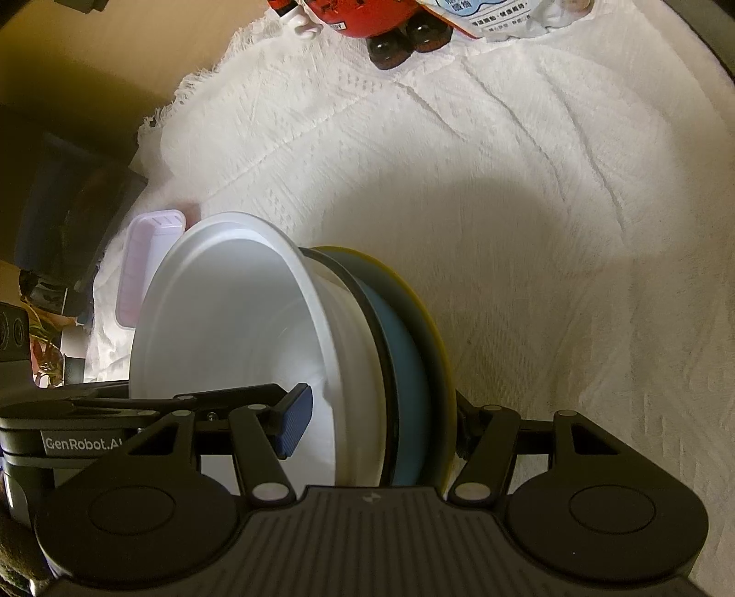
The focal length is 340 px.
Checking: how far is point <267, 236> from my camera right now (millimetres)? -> 104 mm
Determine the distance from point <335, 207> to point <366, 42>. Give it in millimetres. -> 186 mm
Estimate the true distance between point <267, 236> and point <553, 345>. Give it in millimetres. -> 145 mm
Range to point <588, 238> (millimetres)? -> 155 mm
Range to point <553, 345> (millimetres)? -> 160 mm
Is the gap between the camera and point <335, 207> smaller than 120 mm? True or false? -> false
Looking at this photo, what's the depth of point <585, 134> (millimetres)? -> 160 mm
